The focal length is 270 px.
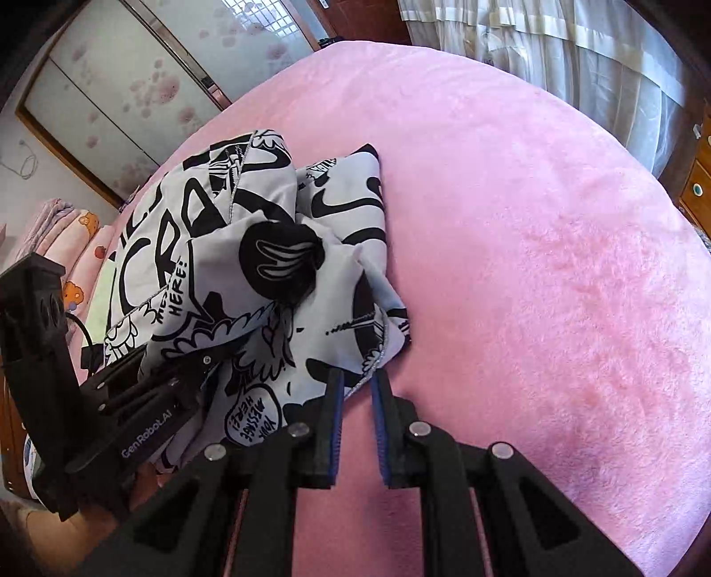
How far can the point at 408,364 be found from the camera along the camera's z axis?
0.480ft

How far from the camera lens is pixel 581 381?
102 millimetres

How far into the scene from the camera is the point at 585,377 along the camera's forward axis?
102 mm

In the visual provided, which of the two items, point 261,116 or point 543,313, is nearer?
point 543,313

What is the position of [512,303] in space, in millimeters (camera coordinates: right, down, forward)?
(88, -1, 137)

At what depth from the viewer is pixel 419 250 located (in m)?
0.17

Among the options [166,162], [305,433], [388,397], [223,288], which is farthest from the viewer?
[166,162]

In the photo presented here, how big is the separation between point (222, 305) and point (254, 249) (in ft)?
0.10

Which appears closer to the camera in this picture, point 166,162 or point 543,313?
point 543,313

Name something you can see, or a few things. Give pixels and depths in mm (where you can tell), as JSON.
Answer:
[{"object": "yellow-green cloth", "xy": [99, 293]}, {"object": "pink bed cover", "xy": [533, 266], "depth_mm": 138}]

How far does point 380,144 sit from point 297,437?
0.27 m

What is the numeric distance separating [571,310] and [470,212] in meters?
0.09

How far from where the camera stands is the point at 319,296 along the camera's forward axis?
0.14 m

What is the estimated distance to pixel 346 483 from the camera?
0.418ft

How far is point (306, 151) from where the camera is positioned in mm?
303

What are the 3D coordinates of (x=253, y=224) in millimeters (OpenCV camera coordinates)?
(-49, -39, 119)

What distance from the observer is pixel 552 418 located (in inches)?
4.02

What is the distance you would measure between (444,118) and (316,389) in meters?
0.28
